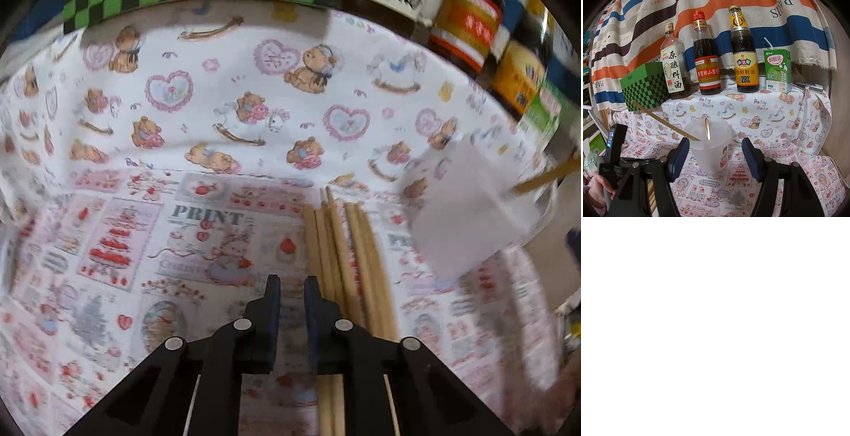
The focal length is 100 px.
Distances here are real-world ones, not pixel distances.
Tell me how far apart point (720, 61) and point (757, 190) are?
0.338m

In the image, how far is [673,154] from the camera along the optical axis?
0.267 ft

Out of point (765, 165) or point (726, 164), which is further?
point (726, 164)

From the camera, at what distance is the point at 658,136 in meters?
0.338

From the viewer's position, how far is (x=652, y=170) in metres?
0.062

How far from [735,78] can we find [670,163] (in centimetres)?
31.2

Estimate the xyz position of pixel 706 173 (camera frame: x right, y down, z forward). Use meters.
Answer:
(-0.021, 0.140, 0.205)

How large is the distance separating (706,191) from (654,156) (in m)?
0.207

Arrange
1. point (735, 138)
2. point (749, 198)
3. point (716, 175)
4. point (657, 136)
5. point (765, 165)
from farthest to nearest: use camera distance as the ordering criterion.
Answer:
point (657, 136) > point (735, 138) > point (716, 175) > point (749, 198) > point (765, 165)

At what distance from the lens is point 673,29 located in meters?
0.218

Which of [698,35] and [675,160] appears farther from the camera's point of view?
[698,35]

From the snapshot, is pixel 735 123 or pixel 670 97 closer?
pixel 735 123

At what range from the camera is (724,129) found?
19.6cm

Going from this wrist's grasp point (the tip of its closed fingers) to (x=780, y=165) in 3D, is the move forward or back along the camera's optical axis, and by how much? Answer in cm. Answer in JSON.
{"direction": "back", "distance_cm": 6.2}

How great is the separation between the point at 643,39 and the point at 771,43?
0.429 meters

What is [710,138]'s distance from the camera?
18.1cm

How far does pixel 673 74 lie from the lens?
0.258 meters

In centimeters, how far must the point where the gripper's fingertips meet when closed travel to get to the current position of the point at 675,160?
6.6

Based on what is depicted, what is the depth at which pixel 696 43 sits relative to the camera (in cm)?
22.3

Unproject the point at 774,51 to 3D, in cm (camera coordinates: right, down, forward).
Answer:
(13.9, -14.5, 18.1)

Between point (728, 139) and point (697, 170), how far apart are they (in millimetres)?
114

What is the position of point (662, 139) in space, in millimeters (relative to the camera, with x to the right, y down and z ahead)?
(-202, 104, 343)

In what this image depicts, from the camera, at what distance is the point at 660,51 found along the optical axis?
31.3 centimetres

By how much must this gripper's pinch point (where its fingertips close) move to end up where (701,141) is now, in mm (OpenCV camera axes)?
(-25, 13, 37)

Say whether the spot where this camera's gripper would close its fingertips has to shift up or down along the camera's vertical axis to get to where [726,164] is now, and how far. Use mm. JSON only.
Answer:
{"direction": "down", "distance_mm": 82}

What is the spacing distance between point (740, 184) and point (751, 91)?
8.34 inches

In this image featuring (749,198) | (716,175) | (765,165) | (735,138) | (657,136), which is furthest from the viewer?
(657,136)
